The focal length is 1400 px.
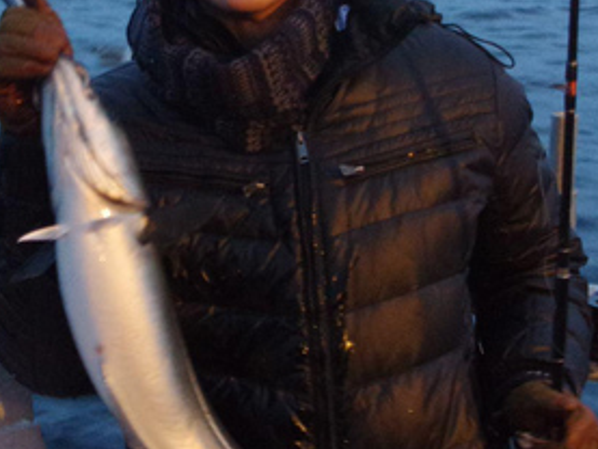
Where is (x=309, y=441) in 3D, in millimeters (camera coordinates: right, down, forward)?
(19, 413, 2743)

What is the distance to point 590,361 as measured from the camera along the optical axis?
3444 millimetres

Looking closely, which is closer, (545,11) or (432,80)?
(432,80)

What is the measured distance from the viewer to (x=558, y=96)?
582 inches

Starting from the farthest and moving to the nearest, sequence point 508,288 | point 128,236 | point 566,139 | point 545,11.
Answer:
point 545,11 > point 566,139 > point 508,288 > point 128,236

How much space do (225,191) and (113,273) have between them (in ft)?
1.07

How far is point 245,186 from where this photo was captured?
2721mm

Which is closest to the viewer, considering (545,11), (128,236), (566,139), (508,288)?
(128,236)

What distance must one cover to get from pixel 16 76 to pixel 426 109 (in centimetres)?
83

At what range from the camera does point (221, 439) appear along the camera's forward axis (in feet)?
8.75

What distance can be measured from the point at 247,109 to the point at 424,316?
1.74ft

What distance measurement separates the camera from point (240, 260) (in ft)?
8.92

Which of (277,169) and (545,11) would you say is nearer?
(277,169)

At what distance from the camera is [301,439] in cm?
274

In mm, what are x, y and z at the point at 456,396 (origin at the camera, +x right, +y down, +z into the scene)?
(306, 333, 2823)

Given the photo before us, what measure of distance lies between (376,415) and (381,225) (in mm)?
360

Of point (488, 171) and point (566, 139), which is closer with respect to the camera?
point (488, 171)

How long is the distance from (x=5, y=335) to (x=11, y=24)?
74cm

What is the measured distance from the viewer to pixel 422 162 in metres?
2.77

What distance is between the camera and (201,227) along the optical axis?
8.97 ft

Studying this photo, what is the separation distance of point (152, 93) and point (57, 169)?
445 mm

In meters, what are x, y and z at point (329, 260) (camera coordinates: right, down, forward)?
(0.06, 0.07, 2.69)

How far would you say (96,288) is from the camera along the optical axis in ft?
8.24
